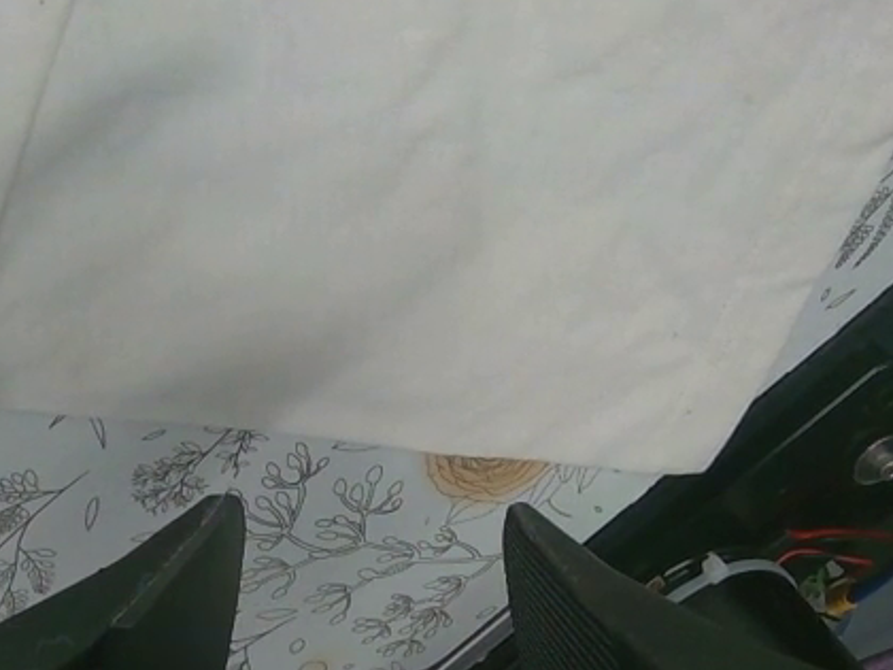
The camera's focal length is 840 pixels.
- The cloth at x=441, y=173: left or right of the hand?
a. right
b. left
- a
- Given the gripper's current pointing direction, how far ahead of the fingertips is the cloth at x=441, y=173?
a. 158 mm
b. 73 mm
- b
